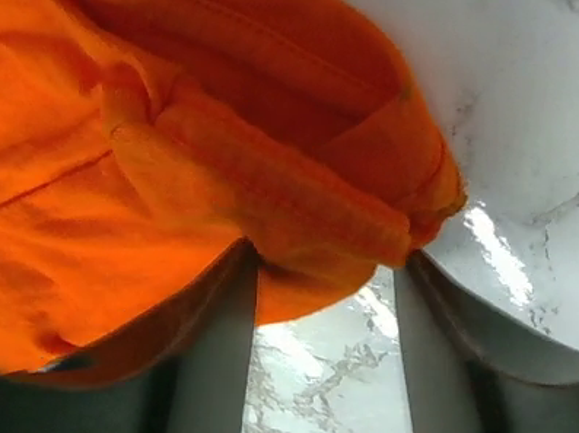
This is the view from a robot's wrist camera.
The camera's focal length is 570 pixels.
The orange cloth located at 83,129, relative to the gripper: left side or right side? left
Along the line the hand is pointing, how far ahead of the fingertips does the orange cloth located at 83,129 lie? about 0.017 m
